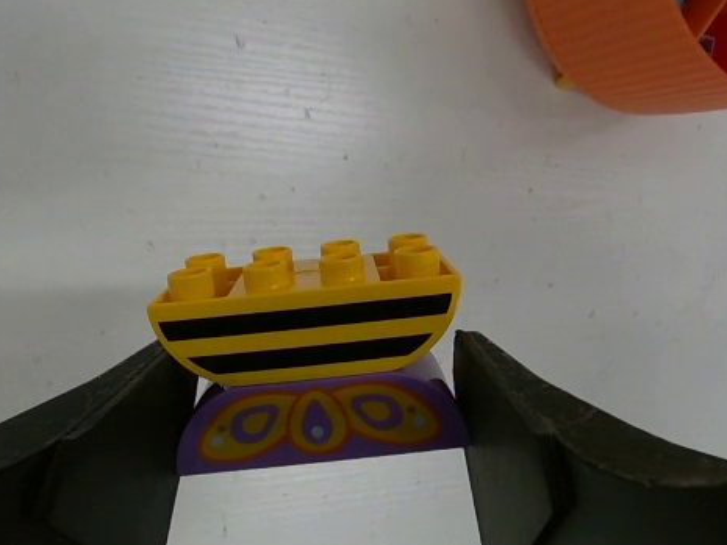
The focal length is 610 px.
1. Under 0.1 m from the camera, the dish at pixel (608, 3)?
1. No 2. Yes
1.
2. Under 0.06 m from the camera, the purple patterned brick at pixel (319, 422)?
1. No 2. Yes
1.
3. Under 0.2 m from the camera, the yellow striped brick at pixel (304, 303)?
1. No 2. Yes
2.
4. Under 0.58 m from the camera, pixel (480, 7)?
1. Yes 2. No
1.
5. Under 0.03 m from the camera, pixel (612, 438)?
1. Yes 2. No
2.
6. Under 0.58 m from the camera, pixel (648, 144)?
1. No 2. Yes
2.
